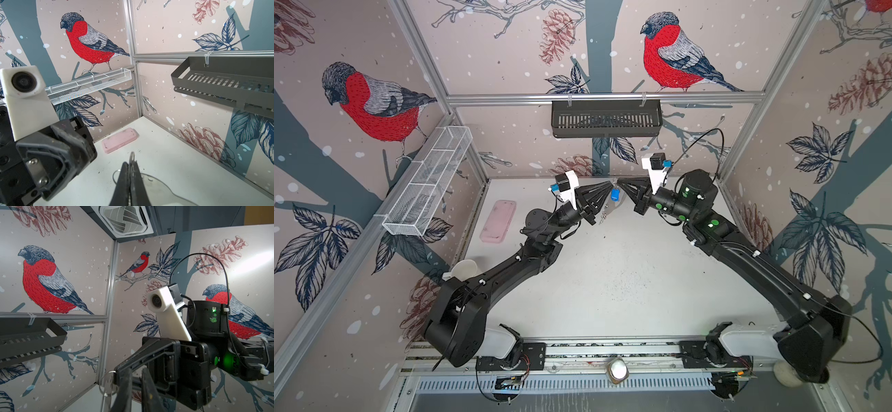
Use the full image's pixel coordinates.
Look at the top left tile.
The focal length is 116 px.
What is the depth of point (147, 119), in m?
0.853
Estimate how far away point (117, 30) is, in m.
0.686
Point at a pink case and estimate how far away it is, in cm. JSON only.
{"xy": [120, 140], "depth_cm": 67.6}
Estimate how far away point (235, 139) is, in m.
0.453
